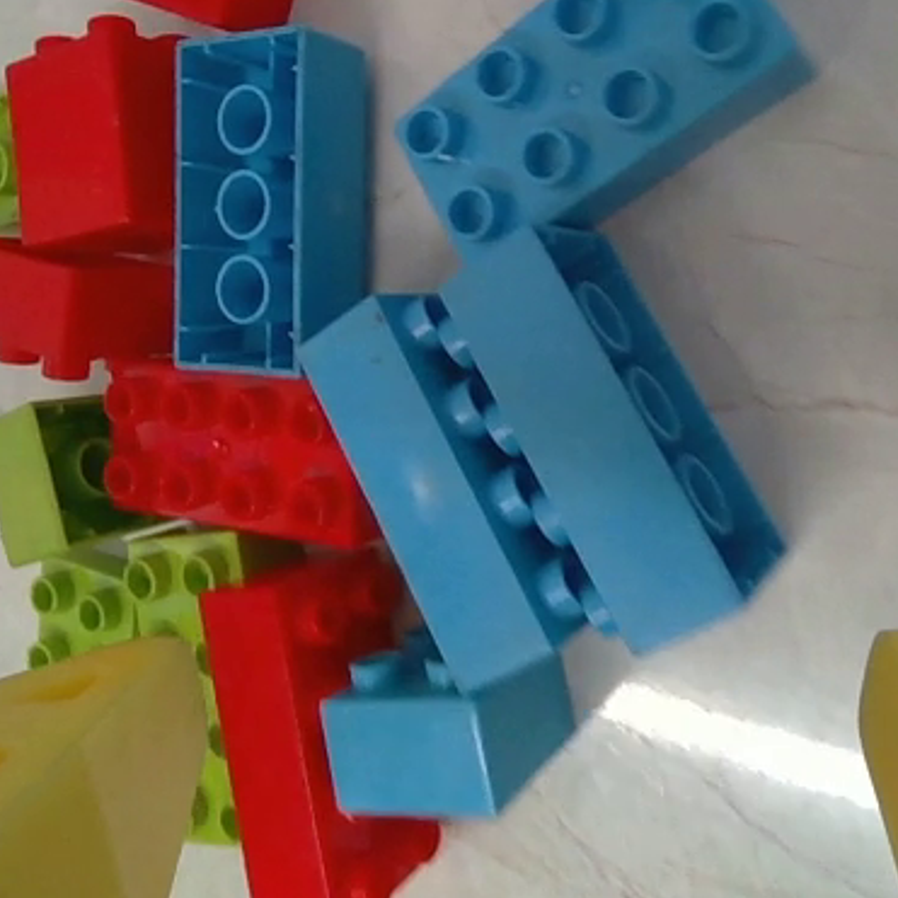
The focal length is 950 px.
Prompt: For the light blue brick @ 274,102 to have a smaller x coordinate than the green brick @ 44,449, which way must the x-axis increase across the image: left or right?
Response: Left

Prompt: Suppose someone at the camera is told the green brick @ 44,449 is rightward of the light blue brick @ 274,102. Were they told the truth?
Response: No

